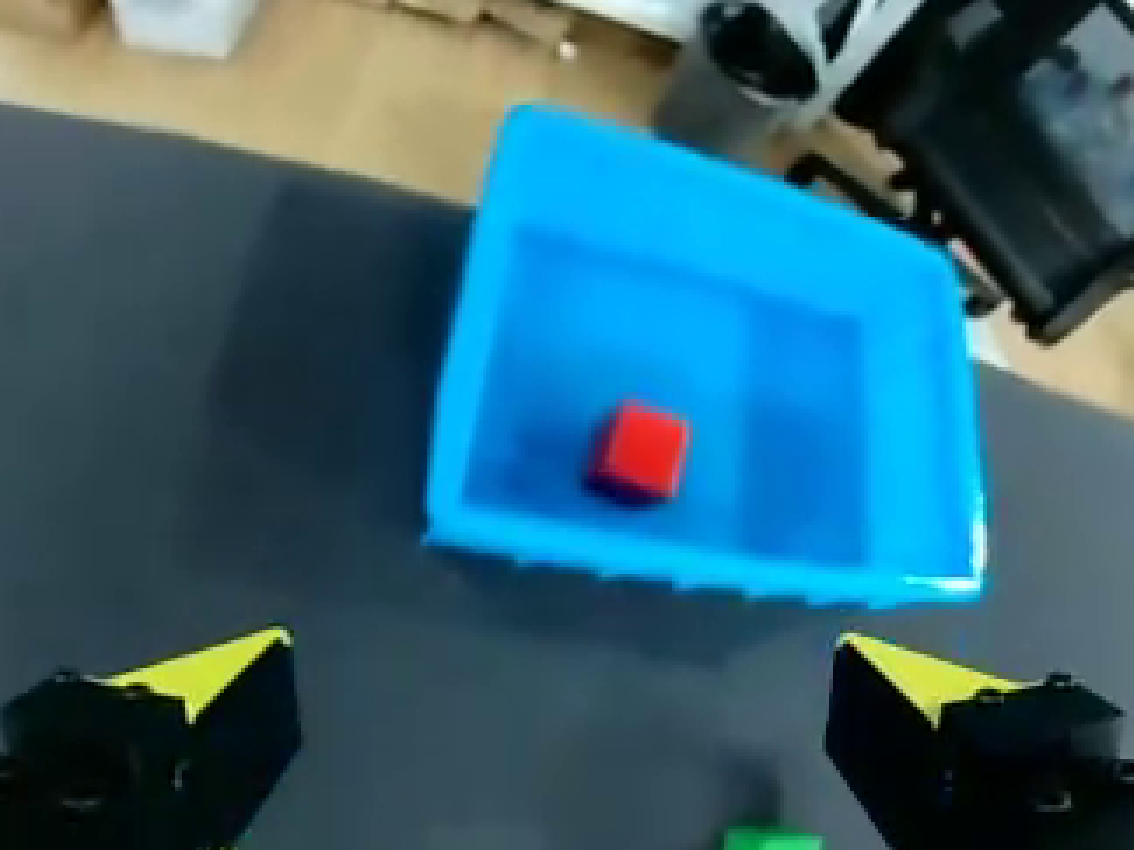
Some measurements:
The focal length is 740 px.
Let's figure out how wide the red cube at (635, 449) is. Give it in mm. My estimate is 38 mm.
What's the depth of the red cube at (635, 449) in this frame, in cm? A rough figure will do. Estimated at 28 cm.
